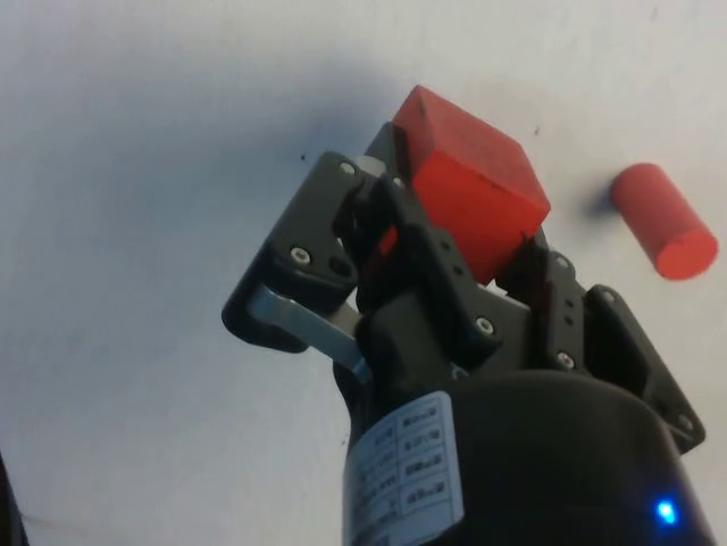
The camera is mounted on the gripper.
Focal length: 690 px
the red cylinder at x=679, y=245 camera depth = 31.4 cm
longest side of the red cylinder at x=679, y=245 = 6.5 cm
